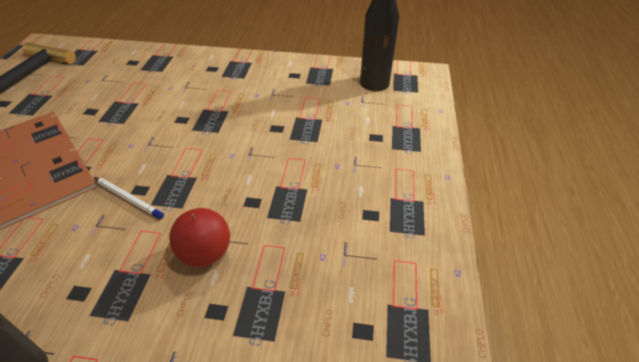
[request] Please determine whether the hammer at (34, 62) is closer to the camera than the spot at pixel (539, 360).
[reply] yes
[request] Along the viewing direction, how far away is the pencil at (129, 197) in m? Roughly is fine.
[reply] Looks like 0.61 m.
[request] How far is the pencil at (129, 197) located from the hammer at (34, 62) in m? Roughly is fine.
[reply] About 0.47 m, straight-line.
